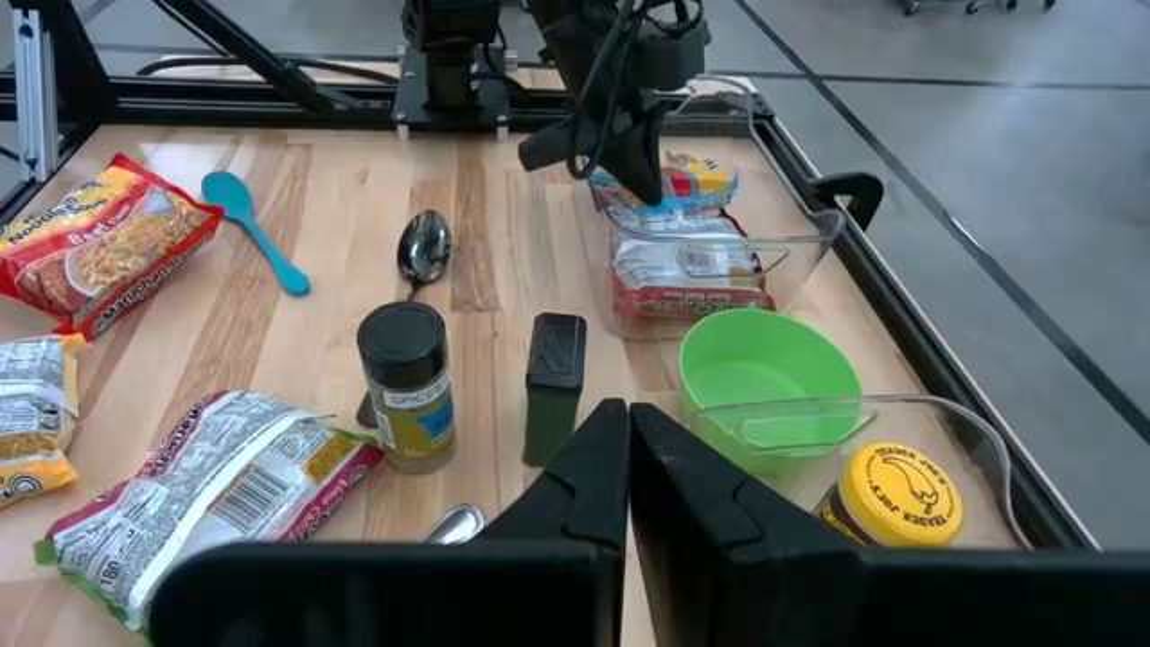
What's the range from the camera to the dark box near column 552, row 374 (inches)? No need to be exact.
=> Approximately 12 inches.
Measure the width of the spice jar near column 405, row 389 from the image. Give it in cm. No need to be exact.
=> Approximately 4 centimetres.
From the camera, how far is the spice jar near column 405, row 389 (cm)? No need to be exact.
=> Approximately 30 centimetres.
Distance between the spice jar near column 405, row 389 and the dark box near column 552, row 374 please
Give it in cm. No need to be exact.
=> Approximately 8 centimetres.
